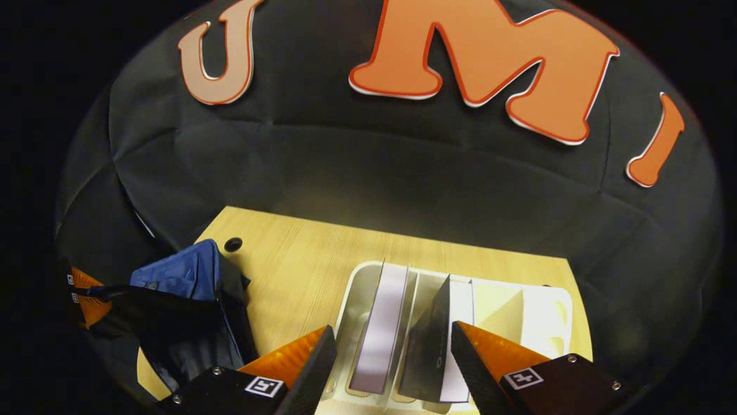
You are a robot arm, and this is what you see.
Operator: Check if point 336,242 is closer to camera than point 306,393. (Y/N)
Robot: N
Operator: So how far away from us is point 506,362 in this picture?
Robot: around 69 millimetres
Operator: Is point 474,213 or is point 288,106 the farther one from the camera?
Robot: point 474,213
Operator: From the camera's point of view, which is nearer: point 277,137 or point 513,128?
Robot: point 513,128
